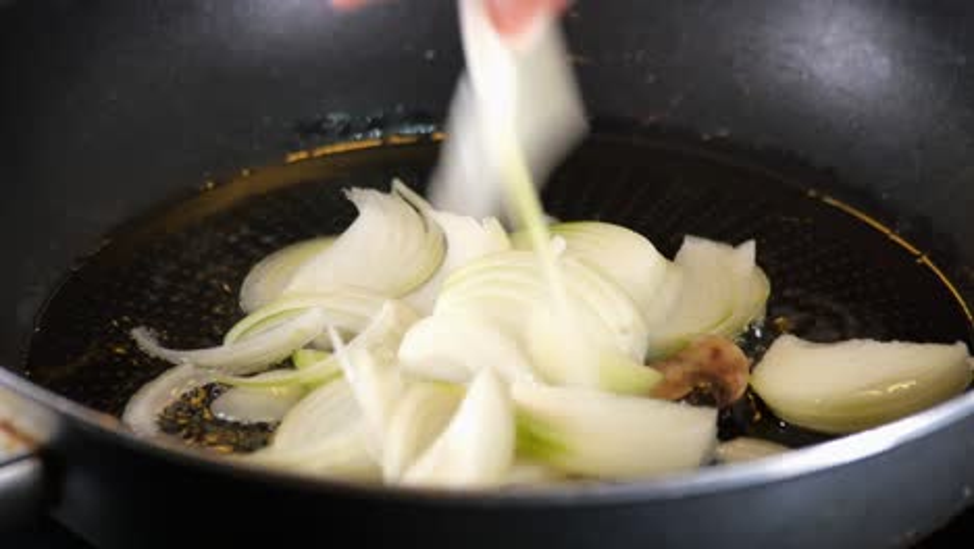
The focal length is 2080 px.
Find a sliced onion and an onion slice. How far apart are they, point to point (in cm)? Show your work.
Sliced onion: at (529, 294), depth ~ 59.2 cm
Onion slice: at (610, 431), depth ~ 54.3 cm
Difference in the image plane ~ 4.1 cm
Depth difference = 59.2 - 54.3 = 4.9 cm
Total distance = sqrt(difference in the image plane**2 + depth difference**2) = sqrt(4.1**2 + 4.9**2) = 6.4 cm
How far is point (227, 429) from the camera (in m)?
0.592
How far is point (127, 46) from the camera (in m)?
0.745
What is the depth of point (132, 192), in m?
0.723
